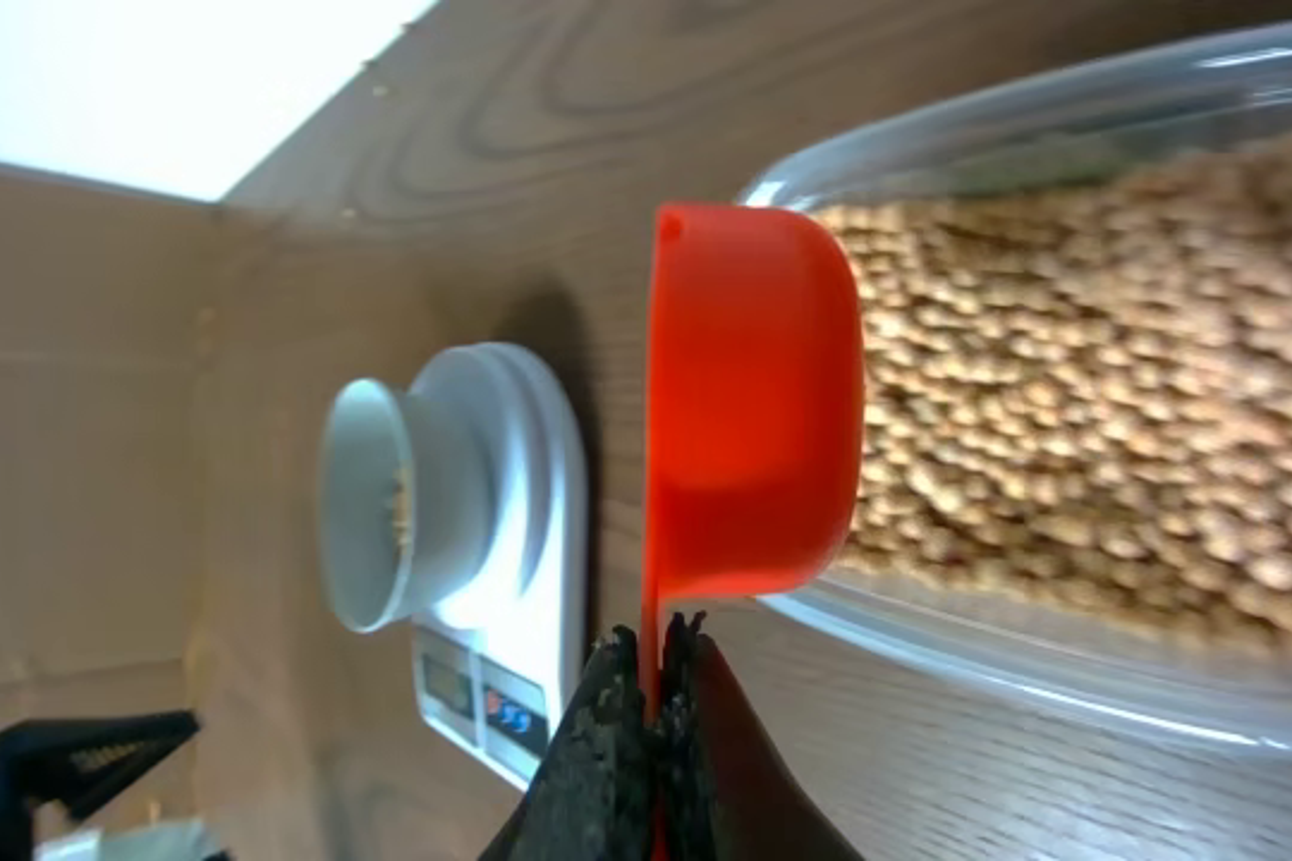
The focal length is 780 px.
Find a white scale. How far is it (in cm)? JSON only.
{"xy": [501, 642], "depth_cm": 38.3}
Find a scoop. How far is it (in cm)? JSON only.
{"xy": [754, 355], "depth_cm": 9.2}
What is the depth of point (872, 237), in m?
0.195
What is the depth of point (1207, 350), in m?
0.149
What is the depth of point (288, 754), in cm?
70.9
